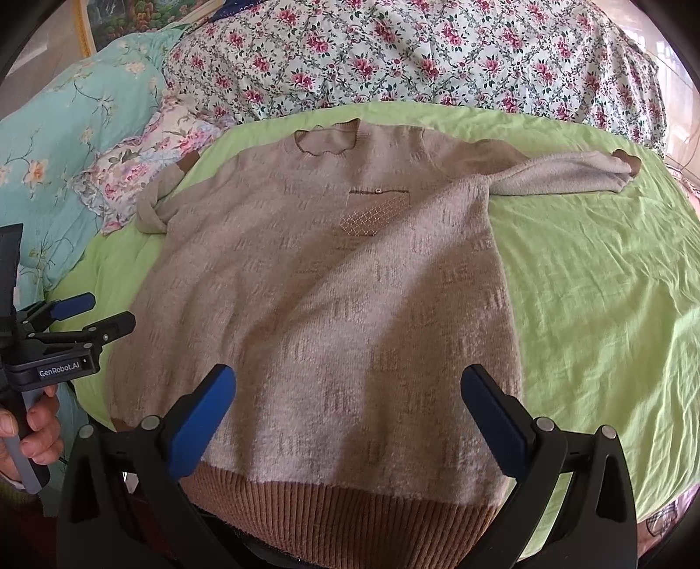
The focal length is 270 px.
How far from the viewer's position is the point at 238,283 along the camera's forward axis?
0.890 feet

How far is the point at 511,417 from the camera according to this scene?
6.7 cm

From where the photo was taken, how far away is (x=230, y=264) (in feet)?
0.969

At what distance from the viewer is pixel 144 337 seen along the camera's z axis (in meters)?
0.239

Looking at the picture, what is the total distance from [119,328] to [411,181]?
0.371 m

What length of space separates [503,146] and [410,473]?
0.429 meters

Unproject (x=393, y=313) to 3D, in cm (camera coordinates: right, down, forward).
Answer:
(3.9, 2.0, 21.9)

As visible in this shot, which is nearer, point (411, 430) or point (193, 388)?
point (411, 430)

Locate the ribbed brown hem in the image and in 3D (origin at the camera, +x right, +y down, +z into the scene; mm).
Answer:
[341, 495], at (-3, 141, 144)

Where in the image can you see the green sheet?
(613, 285)

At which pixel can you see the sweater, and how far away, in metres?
[333,307], 0.210 metres

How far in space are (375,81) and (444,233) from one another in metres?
0.457

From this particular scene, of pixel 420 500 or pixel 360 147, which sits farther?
pixel 360 147

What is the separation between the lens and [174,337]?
0.771ft

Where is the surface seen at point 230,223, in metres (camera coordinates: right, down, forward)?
(-0.158, -0.089, 0.335)

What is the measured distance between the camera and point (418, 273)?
0.776 feet

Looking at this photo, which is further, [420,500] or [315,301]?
[315,301]

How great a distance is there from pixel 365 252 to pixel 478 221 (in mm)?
129

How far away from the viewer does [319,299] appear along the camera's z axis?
218mm

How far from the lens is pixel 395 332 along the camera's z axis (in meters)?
0.212
